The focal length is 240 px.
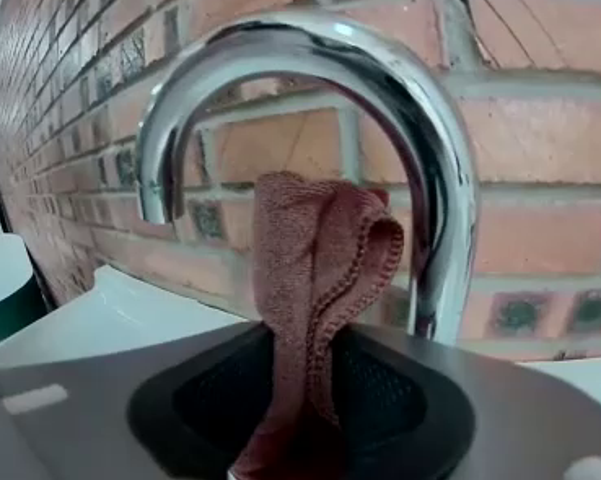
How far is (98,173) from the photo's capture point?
0.985 feet

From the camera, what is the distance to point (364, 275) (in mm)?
93

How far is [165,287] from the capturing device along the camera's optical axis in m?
0.324

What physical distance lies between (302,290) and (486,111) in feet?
0.443

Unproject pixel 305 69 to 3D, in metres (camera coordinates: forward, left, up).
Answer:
(0.061, -0.001, 0.049)

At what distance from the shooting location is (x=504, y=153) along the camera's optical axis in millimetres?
108

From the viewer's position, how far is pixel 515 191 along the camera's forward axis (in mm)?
113

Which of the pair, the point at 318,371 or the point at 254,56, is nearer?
the point at 254,56

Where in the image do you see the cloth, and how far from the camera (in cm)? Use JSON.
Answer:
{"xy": [313, 280], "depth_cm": 9.7}

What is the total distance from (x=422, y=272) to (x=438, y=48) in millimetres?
122

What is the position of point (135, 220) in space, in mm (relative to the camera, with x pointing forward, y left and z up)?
(292, 217, 20)

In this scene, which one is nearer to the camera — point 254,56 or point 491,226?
point 254,56

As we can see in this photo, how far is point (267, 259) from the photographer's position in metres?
0.100

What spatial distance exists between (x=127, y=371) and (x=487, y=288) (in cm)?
19.5

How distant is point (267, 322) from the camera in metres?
0.101

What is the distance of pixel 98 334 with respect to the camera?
1.090ft

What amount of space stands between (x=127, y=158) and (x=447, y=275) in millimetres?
328

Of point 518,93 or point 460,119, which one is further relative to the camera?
point 518,93
